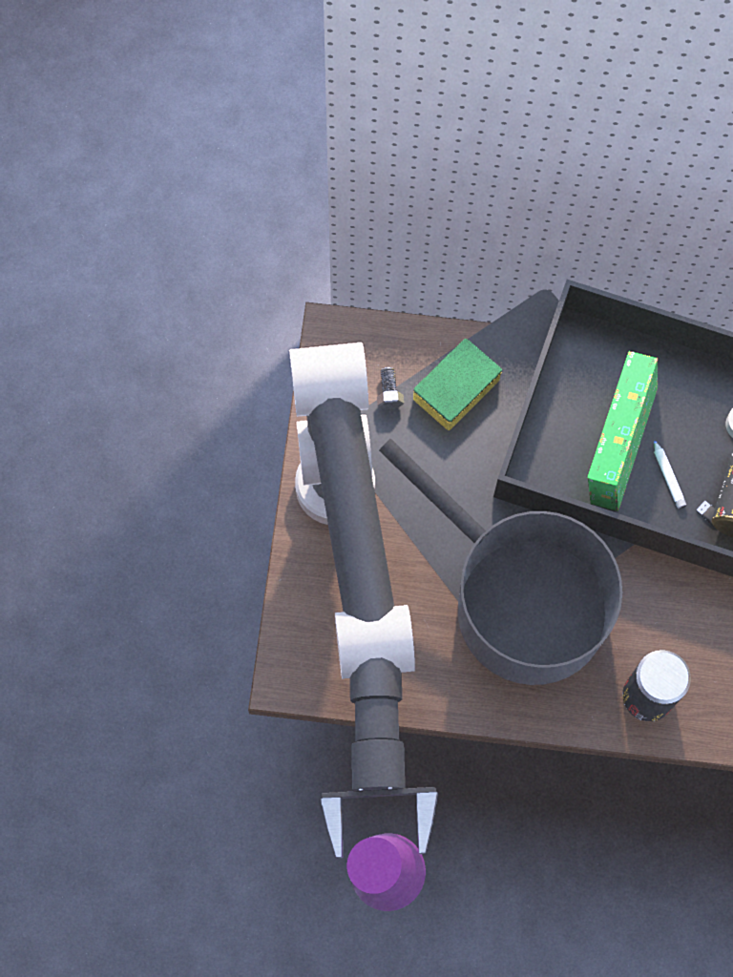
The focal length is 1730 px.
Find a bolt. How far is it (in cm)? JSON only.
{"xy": [389, 391], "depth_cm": 230.1}
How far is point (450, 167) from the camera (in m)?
2.601
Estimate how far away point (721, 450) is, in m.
2.309
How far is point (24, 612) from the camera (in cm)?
299.5
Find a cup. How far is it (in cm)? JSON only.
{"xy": [387, 871], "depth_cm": 192.4}
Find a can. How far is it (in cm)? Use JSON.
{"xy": [656, 685], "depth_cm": 208.5}
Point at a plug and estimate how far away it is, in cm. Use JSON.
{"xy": [706, 511], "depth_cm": 227.4}
